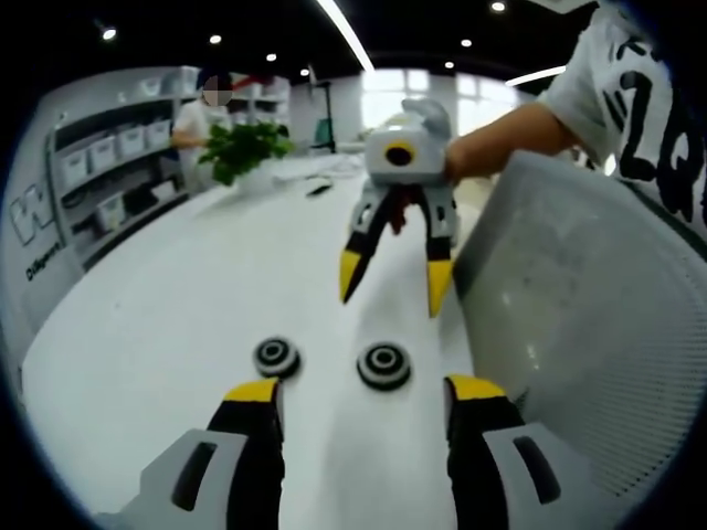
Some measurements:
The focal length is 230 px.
The point at column 181, row 177 has a depth from the camera of 202.1cm.
The point at column 380, row 113 has a depth from the camera of 395.1cm.
The point at column 439, row 275 has a depth from the camera of 18.7cm.
The point at column 227, row 186 has a depth from the camera of 70.4cm.
The point at column 455, row 149 has a depth from the camera of 24.7cm.
The point at column 410, row 441 has a depth from the camera of 13.6cm.
The depth of the point at column 259, row 194 is 77.4cm.
Straight-line distance, the point at column 181, row 177 to the point at column 380, row 113: 378.8cm.
